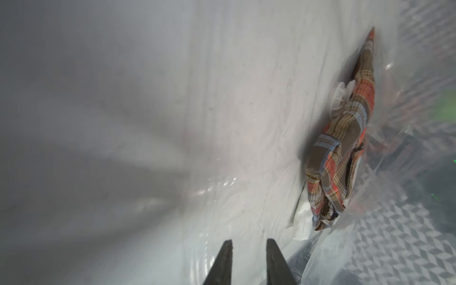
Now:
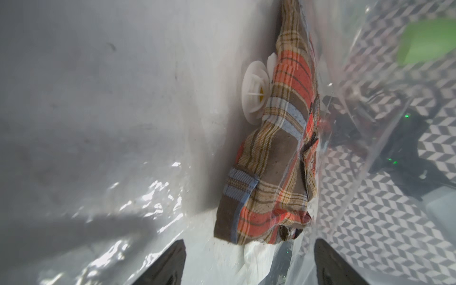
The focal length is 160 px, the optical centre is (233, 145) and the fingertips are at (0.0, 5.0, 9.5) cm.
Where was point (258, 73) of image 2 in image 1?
[343, 88]
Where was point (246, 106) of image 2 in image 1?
[332, 105]
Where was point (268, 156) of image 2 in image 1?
[346, 132]
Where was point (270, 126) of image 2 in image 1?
[350, 115]
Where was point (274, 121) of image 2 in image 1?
[353, 113]
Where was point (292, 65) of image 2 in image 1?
[368, 87]
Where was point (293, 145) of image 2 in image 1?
[358, 134]
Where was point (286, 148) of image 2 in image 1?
[355, 133]
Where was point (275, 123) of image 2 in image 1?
[353, 114]
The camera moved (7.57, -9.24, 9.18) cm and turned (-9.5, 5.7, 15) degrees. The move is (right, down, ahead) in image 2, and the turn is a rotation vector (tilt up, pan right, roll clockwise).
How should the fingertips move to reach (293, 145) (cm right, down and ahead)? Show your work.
Same point in image 1: (358, 134)
Lens distortion: small
Without the rotation = (358, 134) rotated by (9.5, -5.7, -15) degrees = (329, 79)
Disparity in y = 79 - 145 = -66 px
Pixels from centre = 79 - 145 = -66 px
Depth = (focal length * move down - pixels from centre * move ahead) / disparity = (160 * (-9.24) - (-66) * 9.18) / (-66) = (-1478.4 - (-605.88)) / (-66) = -872.52 / (-66) = 13.2 cm
Right of the camera = (x - centre x) * depth / focal length = (293 - 233) * 13.2 / 160 = 5.0 cm
Down from the camera = (y - centre y) * depth / focal length = (145 - 145) * 13.2 / 160 = 0.0 cm
From the fingertips = (right, down, depth) - fingertips = (5.0, 0.0, 13.2) - (0.0, 5.0, 9.5) = (5.0, -5.0, 3.7) cm
Between the fingers? no
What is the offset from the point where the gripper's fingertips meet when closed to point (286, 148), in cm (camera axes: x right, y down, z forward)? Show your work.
Same point in image 1: (355, 133)
Lens distortion: small
Without the rotation = (355, 133) rotated by (9.5, -5.7, -15) degrees = (326, 79)
Disparity in y = 79 - 148 = -69 px
Pixels from centre = 79 - 145 = -66 px
Depth = (focal length * move down - pixels from centre * move ahead) / disparity = (160 * (-9.24) - (-66) * 9.18) / (-69) = (-1478.4 - (-605.88)) / (-69) = -872.52 / (-69) = 12.6 cm
Right of the camera = (x - centre x) * depth / focal length = (286 - 233) * 12.6 / 160 = 4.2 cm
Down from the camera = (y - centre y) * depth / focal length = (148 - 145) * 12.6 / 160 = 0.2 cm
From the fingertips = (right, down, depth) - fingertips = (4.2, 0.2, 12.6) - (0.0, 5.0, 9.5) = (4.2, -4.8, 3.1) cm
Between the fingers? no
